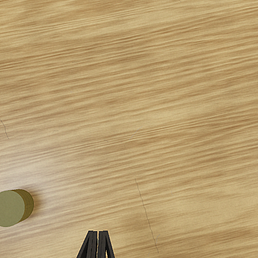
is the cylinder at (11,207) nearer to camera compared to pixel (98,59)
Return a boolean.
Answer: true
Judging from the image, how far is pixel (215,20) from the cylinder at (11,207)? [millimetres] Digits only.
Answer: 262
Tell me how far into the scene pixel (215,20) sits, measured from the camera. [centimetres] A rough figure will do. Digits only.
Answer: 27
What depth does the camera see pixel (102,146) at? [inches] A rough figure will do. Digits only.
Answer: 10
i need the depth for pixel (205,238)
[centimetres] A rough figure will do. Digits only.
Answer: 23
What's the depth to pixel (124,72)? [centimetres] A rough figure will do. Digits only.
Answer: 26
